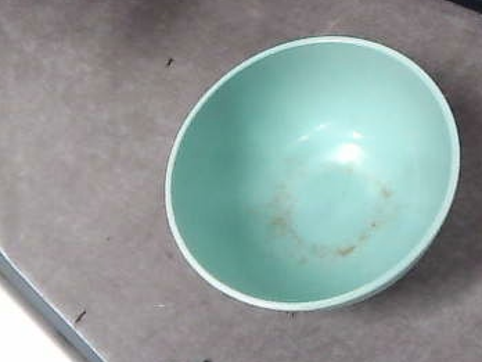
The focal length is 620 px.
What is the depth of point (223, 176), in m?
0.305
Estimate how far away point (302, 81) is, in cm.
29.7
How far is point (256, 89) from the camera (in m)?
0.299
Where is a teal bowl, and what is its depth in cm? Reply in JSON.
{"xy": [312, 169], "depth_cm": 31.0}
